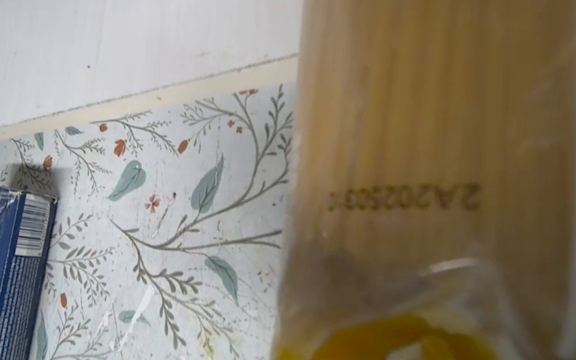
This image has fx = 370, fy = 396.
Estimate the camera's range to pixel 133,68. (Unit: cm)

Roughly 15.4cm

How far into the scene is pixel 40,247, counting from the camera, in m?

Roughly 0.225m

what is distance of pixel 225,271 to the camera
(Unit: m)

Roughly 0.191m

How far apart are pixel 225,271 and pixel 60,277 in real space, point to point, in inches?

Roughly 5.1in

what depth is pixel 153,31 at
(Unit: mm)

Roughly 154mm

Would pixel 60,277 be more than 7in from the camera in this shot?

Yes

